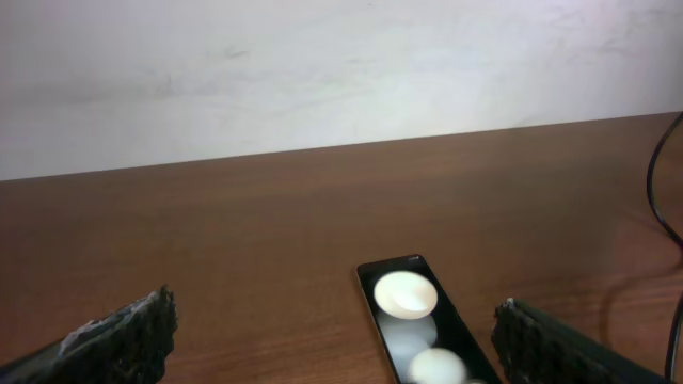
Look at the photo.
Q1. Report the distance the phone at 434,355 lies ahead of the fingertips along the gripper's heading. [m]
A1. Around 0.11 m to go.

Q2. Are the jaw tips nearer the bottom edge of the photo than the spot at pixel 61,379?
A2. No.

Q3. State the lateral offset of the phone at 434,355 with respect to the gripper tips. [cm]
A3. Something like 7 cm to the right.

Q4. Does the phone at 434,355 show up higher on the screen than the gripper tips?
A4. No.

